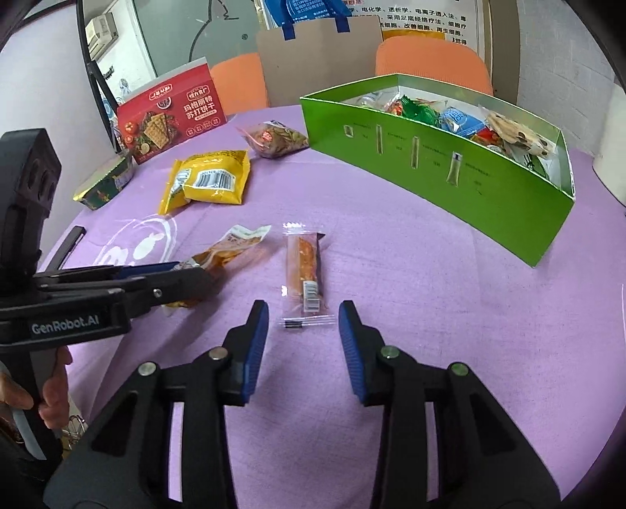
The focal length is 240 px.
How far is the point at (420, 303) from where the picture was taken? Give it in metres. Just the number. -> 0.127
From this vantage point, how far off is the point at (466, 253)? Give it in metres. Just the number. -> 0.140
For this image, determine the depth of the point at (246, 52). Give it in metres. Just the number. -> 0.840
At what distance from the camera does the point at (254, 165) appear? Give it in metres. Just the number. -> 0.273
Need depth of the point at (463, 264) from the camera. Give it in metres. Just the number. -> 0.136
